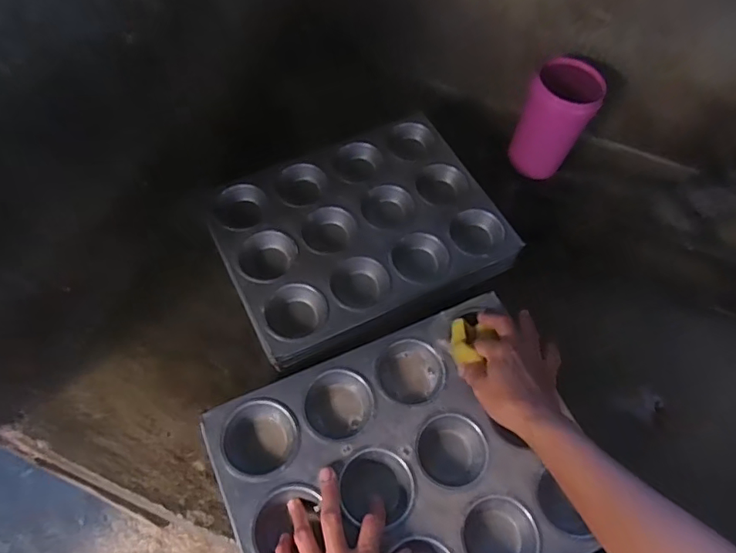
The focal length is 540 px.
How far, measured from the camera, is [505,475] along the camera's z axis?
20.19 inches

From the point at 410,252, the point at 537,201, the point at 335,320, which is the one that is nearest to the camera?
the point at 335,320

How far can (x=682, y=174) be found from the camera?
78.7 centimetres

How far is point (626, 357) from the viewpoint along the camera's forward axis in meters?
0.732

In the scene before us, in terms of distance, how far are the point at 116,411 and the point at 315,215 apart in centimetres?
30.0

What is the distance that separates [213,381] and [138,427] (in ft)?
0.281

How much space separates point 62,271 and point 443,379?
39.9 cm

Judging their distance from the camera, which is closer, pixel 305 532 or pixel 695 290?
pixel 305 532

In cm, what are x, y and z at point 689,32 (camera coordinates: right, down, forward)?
(39.0, -29.6, 65.8)

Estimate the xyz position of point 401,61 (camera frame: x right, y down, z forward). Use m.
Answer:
(0.051, -0.328, 0.827)

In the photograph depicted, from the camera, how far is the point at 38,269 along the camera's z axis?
0.501 metres

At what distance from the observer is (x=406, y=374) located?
0.569 m

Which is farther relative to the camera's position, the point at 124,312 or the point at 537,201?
the point at 537,201

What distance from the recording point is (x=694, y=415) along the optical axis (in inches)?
28.63

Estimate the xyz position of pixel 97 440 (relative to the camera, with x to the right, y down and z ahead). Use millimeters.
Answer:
(-272, 165, 544)

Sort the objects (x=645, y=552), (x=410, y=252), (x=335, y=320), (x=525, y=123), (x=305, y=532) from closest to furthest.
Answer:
(x=645, y=552)
(x=305, y=532)
(x=335, y=320)
(x=410, y=252)
(x=525, y=123)

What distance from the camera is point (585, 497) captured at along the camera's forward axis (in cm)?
40.5

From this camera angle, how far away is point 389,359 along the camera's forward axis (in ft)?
1.901

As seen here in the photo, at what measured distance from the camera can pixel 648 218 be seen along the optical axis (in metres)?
0.759

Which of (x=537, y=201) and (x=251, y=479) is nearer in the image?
(x=251, y=479)

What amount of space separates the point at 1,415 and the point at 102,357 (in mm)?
104

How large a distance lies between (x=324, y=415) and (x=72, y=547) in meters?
0.961

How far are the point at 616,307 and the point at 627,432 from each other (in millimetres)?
167
